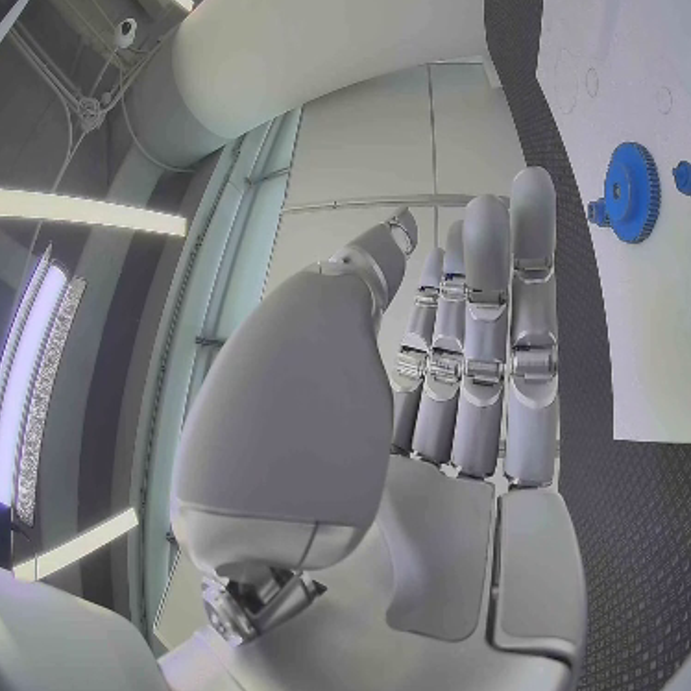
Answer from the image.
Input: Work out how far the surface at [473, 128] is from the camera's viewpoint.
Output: 1.04 meters
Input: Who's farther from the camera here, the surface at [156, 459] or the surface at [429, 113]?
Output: The surface at [156, 459]
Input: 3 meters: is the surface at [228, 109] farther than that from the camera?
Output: Nope
